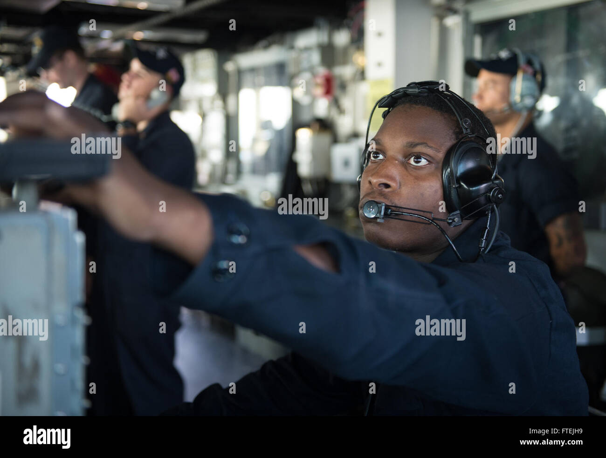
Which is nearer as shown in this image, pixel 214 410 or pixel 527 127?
pixel 214 410

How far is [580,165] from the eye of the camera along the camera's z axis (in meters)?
3.47

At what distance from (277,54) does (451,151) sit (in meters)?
5.98

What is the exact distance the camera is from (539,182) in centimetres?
236

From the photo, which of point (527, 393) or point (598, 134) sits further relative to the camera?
point (598, 134)

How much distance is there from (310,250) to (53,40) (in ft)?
10.4

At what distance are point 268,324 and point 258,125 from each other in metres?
6.81

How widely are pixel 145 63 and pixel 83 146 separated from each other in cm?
262

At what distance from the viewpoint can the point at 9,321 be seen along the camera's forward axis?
43 cm

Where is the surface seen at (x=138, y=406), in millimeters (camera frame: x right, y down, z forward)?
(-685, 740, 2512)

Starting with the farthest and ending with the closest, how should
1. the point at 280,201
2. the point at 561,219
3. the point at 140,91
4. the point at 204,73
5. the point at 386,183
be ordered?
the point at 204,73
the point at 280,201
the point at 140,91
the point at 561,219
the point at 386,183

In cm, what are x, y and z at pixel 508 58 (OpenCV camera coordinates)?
(92, -76, 270)

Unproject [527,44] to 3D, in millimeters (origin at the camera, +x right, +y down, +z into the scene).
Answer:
(1388, -1139, 3738)

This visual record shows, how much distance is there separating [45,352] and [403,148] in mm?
772

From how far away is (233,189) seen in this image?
7.18m

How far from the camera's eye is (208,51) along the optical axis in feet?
26.0

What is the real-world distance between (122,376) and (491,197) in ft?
6.30

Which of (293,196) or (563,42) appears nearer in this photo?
(563,42)

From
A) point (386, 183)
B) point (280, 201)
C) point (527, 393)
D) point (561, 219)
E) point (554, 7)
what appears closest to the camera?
point (527, 393)

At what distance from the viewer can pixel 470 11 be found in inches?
159

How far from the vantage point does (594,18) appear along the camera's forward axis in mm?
3299

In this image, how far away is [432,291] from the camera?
2.09ft

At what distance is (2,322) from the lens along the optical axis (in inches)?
16.9
